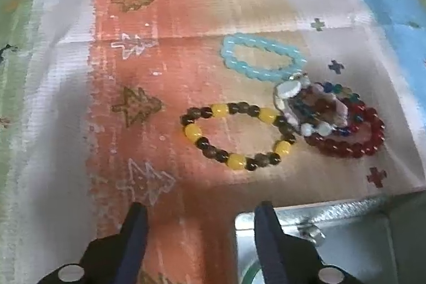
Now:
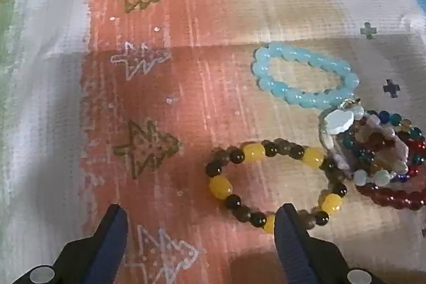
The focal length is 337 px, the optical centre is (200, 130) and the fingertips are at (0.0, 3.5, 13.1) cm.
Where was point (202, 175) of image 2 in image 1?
[179, 125]
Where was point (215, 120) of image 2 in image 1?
[190, 88]
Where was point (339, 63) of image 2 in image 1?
[290, 48]
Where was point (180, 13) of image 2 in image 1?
[165, 13]
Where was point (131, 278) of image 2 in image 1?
[122, 199]
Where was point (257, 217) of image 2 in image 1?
[221, 154]
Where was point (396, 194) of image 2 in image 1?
[339, 144]
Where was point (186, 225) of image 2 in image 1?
[166, 160]
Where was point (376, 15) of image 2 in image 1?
[325, 12]
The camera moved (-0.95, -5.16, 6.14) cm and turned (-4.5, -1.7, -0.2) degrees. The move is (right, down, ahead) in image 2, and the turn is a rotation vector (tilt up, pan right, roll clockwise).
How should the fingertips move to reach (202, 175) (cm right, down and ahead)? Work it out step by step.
Match in image 1: (179, 125)
Lens distortion: small
Corrected for the turn = (179, 125) rotated by (4.5, 1.7, 0.2) degrees = (189, 98)
Disparity in y = 98 − 175 = -77 px
Pixels from centre = 98 − 130 = -32 px
Depth = (focal length × move down − pixels from centre × move ahead) ÷ disparity = (337 × (-5.16) − (-32) × 6.14) ÷ (-77) = (-1738.92 − (-196.48)) ÷ (-77) = -1542.44 ÷ (-77) = 20.0 cm
Right of the camera = (x − centre x) × depth ÷ focal length = (202 − 200) × 20.0 ÷ 337 = 0.1 cm
Down from the camera = (y − centre y) × depth ÷ focal length = (175 − 130) × 20.0 ÷ 337 = 2.7 cm
Offset = (right, down, depth) − fingertips = (0.1, 2.7, 20.0) − (0.0, 3.5, 13.1) = (0.1, -0.8, 6.9) cm
Would the fingertips close on that exact spot? no
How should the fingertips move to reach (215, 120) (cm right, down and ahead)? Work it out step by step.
Match in image 1: (190, 88)
Lens distortion: small
Corrected for the turn = (190, 88) rotated by (4.5, 1.7, 0.2) degrees = (200, 61)
Disparity in y = 61 − 120 = -59 px
Pixels from centre = 61 − 130 = -69 px
Depth = (focal length × move down − pixels from centre × move ahead) ÷ disparity = (337 × (-5.16) − (-69) × 6.14) ÷ (-59) = (-1738.92 − (-423.66)) ÷ (-59) = -1315.26 ÷ (-59) = 22.3 cm
Right of the camera = (x − centre x) × depth ÷ focal length = (215 − 200) × 22.3 ÷ 337 = 1.0 cm
Down from the camera = (y − centre y) × depth ÷ focal length = (120 − 130) × 22.3 ÷ 337 = -0.7 cm
Offset = (right, down, depth) − fingertips = (1.0, -0.7, 22.3) − (0.0, 3.5, 13.1) = (1.0, -4.2, 9.2) cm
Would the fingertips close on that exact spot? no
